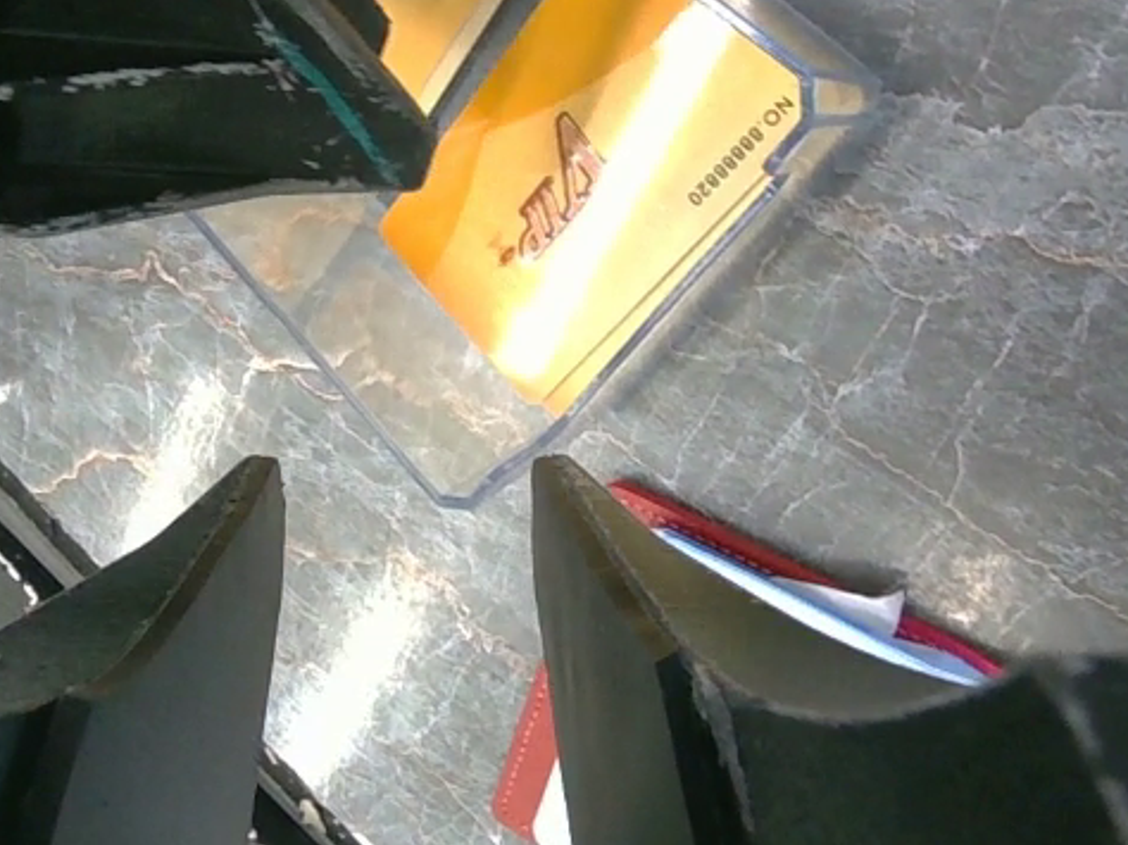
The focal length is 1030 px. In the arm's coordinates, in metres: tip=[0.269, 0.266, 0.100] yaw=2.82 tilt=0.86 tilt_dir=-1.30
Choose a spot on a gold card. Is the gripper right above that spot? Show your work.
Gold card: at (627, 122)
Going straight down, the gripper lands at: (622, 374)
Offset right in the picture ~ 0.002 m
Offset up in the picture ~ 0.051 m
Picture right, in the arm's axes = (cos(yaw), sin(yaw)) = (cos(2.82), sin(2.82)) = (-0.949, 0.316)
Picture up, in the arm's axes = (-sin(yaw), cos(yaw)) = (-0.316, -0.949)
Move = offset right * picture right + offset up * picture up = 0.002 * (-0.949, 0.316) + 0.051 * (-0.316, -0.949) = (-0.018, -0.048) m
New position = tip + move = (0.269, 0.266) + (-0.018, -0.048) = (0.251, 0.218) m
Length of the move = sqrt((-0.018)**2 + (-0.048)**2) = 0.051 m
Lined up (within 0.02 m)? 0.051 >= 0.02, so no
